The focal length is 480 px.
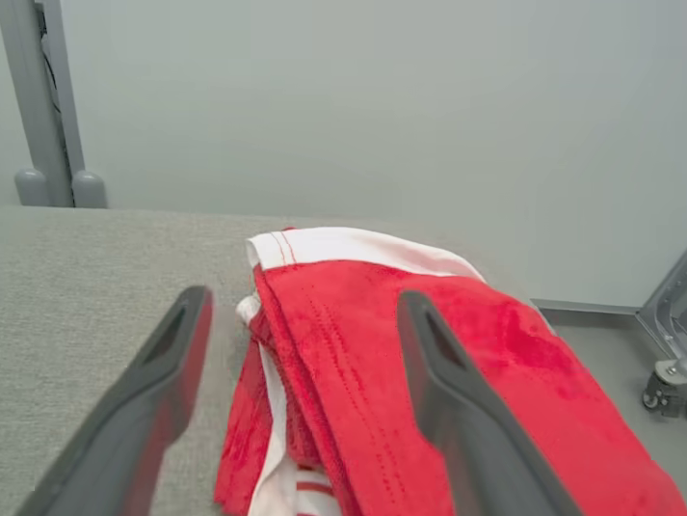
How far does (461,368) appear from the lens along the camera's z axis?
85 millimetres

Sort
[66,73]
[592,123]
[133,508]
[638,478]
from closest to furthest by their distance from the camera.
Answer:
[133,508] → [638,478] → [66,73] → [592,123]

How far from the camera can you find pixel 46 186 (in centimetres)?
59.6

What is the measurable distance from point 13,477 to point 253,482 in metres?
0.10

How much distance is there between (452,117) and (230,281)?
0.45 metres

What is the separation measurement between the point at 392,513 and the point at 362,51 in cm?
52.6

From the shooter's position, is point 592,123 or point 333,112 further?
point 592,123

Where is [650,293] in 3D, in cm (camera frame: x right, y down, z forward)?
(58.6, 6.8, 93.5)

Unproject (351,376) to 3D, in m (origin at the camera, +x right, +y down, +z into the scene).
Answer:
(0.003, 0.046, 0.182)

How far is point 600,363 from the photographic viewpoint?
78.2 centimetres

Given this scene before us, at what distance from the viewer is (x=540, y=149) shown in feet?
2.26

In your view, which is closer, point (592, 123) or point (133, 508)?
point (133, 508)

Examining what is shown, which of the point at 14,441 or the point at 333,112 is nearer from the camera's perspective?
the point at 14,441

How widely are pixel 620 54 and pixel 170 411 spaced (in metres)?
0.71

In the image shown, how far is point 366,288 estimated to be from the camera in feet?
0.72

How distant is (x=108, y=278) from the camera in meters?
0.27

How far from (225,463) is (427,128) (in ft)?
1.78

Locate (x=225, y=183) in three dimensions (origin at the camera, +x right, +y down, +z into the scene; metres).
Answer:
(-0.161, -0.102, 0.642)

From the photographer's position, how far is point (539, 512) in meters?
0.06

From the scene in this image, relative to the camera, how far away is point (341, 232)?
235 millimetres

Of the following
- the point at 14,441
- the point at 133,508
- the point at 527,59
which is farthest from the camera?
the point at 527,59

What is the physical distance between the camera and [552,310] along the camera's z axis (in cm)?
88.7

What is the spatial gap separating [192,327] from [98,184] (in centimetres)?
60.6
